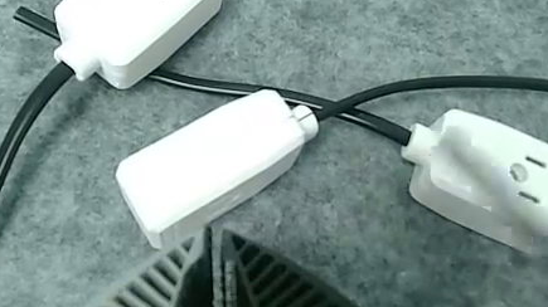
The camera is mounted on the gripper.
Question: Where along the depth axis is the white block near (216, 165), counting from the camera?
Answer: 4.9 inches

Question: I'd like the real length of the white block near (216, 165), please.
Answer: 1.7 inches

